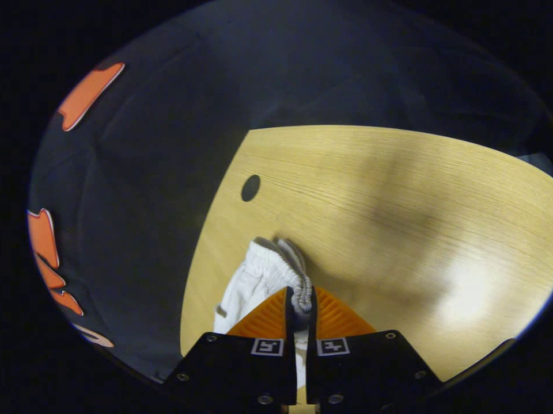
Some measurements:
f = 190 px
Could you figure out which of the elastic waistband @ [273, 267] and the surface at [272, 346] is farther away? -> elastic waistband @ [273, 267]
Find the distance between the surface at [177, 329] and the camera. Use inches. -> 15.9
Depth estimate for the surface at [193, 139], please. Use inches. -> 12.1
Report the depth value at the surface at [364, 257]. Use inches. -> 6.2
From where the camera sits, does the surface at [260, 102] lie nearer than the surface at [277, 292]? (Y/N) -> N.
